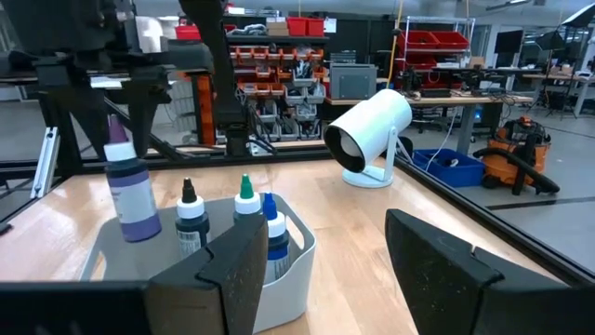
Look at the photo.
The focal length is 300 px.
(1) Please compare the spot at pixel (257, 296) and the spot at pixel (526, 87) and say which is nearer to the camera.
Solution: Should be the spot at pixel (257, 296).
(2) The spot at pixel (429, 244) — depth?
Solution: I'd say 0.08 m.
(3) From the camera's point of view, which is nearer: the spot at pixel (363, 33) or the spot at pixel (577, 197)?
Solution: The spot at pixel (577, 197) is closer to the camera.
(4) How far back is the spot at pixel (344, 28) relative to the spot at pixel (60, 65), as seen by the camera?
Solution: That's about 4.18 m.
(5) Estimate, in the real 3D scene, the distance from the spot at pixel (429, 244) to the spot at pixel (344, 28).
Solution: Close to 4.87 m.
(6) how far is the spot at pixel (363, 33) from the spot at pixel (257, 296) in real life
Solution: I'd say 4.97 m.
